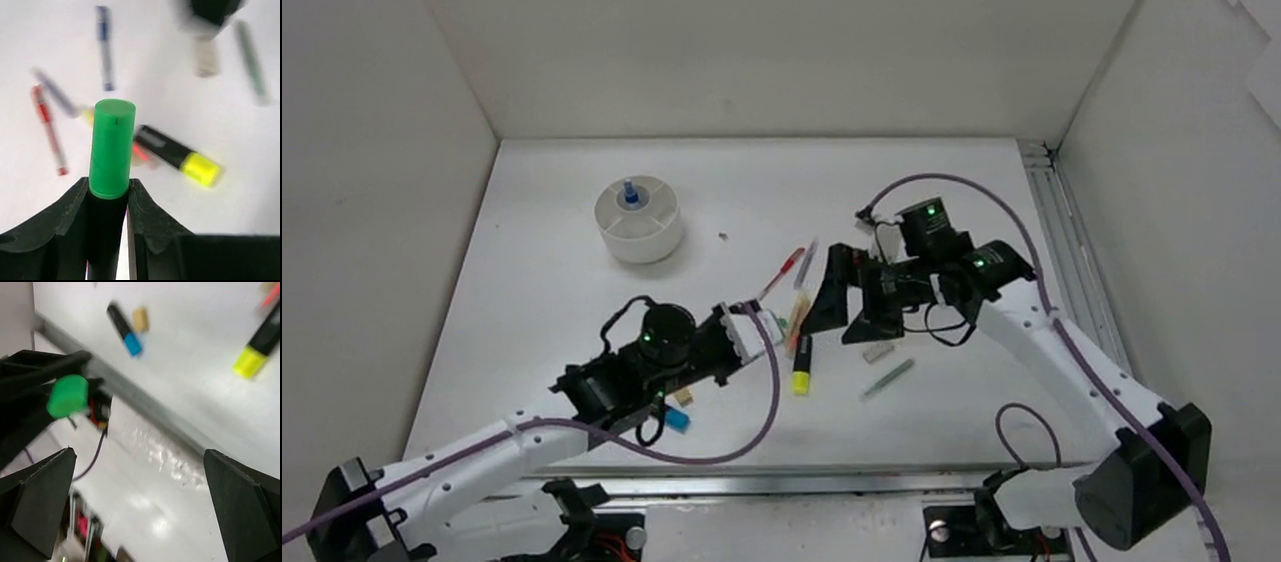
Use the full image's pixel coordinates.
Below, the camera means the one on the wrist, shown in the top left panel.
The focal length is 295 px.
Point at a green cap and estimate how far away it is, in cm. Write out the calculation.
Location: (111, 145)
Edges: (107, 199), (116, 99)
Span in the image = √((116 - 107)² + (199 - 99)²) = 100 px
Actual span ≈ 4.0 cm
Distance = focal length · actual span / span in the image = 295 · 4.0 / 100 = 11.8 cm
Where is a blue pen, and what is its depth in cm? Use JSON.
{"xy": [104, 47], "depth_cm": 41.8}
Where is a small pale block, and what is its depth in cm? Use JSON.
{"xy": [206, 55], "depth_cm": 35.6}
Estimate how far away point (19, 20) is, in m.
0.500
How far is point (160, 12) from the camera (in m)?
0.403
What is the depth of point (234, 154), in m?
0.313
